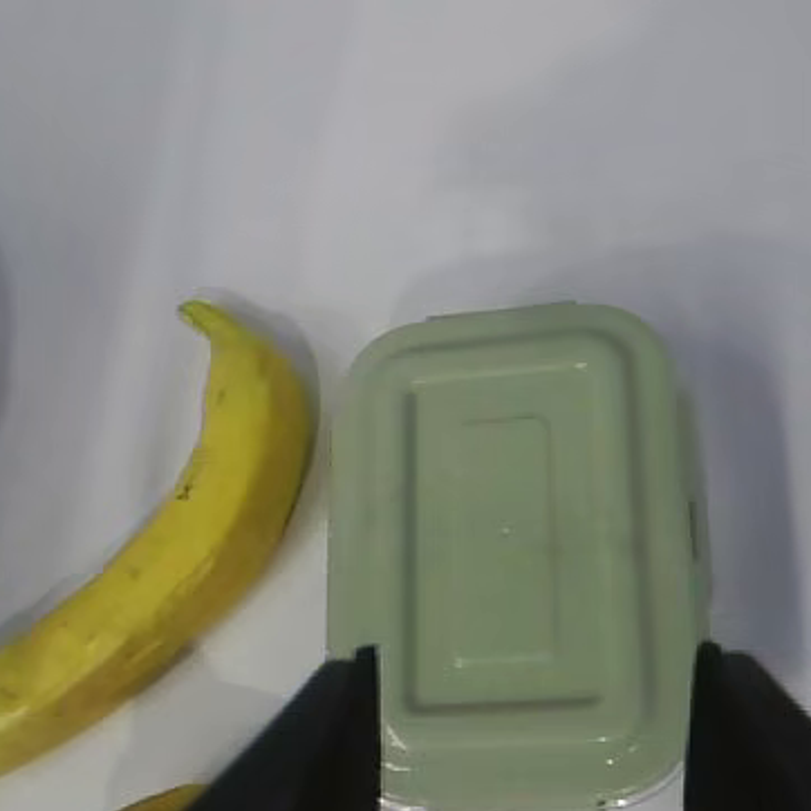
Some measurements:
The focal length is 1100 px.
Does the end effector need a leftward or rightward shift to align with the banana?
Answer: left
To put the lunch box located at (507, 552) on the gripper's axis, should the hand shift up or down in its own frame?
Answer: down
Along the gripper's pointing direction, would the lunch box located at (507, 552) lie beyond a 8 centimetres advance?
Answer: yes
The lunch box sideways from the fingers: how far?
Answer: left: 0.3 centimetres
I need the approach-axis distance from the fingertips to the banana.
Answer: about 20.5 centimetres
